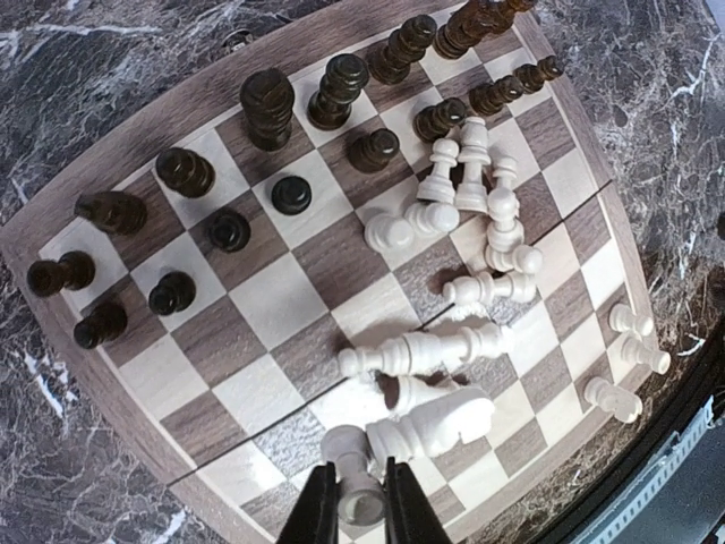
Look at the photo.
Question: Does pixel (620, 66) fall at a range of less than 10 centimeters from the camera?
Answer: nope

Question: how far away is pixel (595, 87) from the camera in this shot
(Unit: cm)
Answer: 20.4 centimeters

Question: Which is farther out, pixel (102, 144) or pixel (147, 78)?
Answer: pixel (147, 78)

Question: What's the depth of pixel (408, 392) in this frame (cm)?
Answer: 15.4 centimeters

